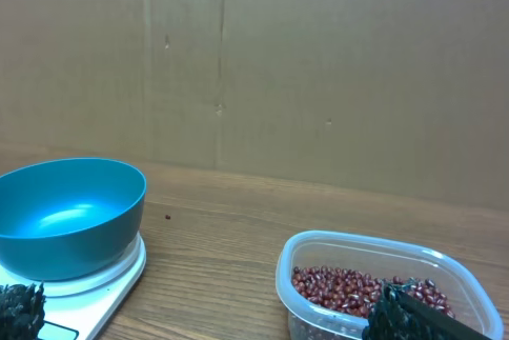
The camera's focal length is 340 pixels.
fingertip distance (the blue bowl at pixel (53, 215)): 35.5 centimeters
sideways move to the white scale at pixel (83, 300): 11.8 centimeters to the left
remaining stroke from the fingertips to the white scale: 16.4 centimeters
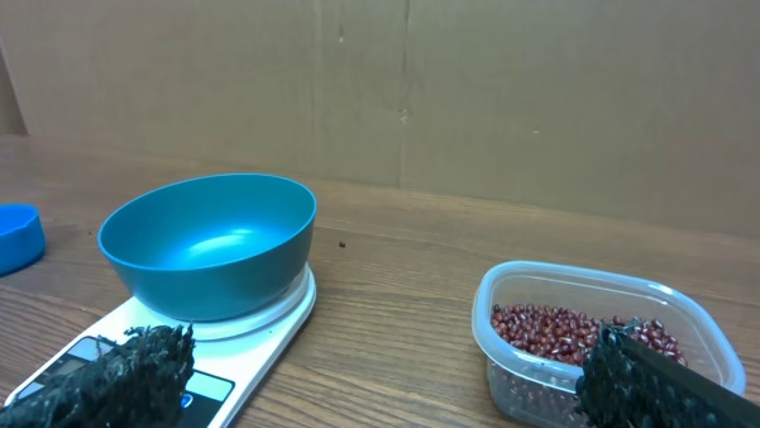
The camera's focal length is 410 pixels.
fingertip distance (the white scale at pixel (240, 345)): 25.8 centimeters
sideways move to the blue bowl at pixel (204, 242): 18.6 centimeters to the left
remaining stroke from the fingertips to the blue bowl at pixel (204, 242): 27.1 centimeters
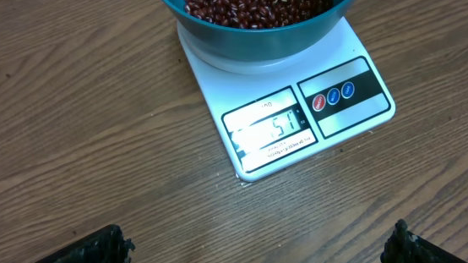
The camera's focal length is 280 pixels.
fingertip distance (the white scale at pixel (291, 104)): 16.2 centimeters
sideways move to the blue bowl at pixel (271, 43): 0.8 centimeters to the right
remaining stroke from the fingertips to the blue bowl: 12.1 centimeters
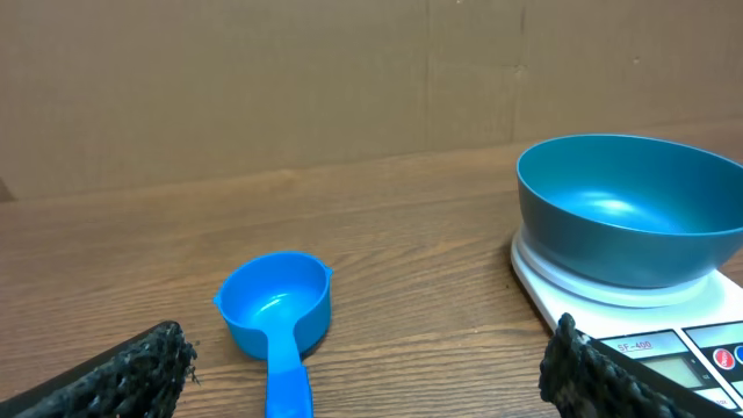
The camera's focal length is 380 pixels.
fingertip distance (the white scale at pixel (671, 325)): 27.5 centimeters
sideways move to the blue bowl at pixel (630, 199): 24.4 centimeters to the right
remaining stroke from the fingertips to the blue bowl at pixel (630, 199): 25.2 centimeters
